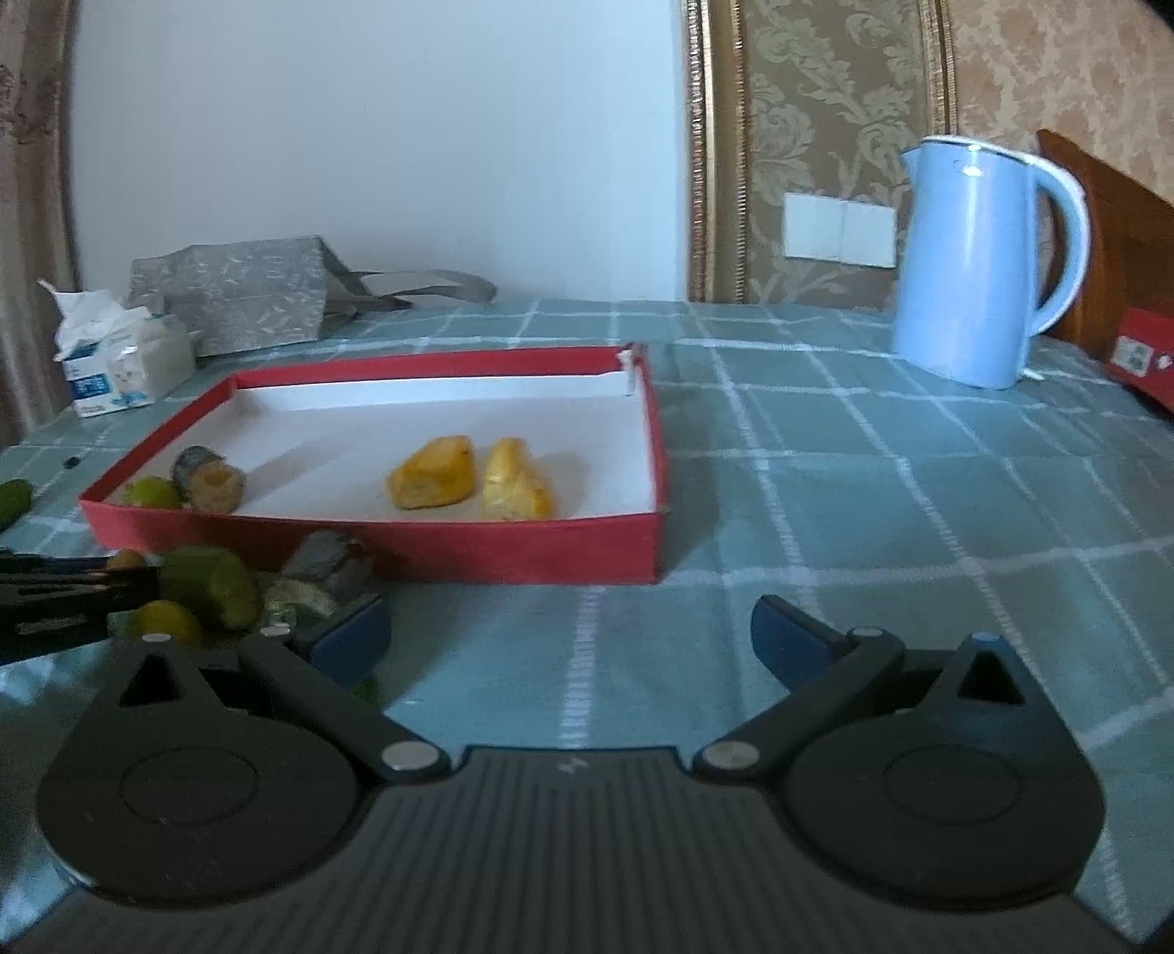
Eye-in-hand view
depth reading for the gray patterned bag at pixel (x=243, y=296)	51.9 cm
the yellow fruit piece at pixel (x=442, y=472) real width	4.4 cm
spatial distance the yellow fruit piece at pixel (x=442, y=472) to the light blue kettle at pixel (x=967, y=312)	47.3 cm
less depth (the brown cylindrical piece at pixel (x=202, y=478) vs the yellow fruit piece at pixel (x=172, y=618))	the yellow fruit piece
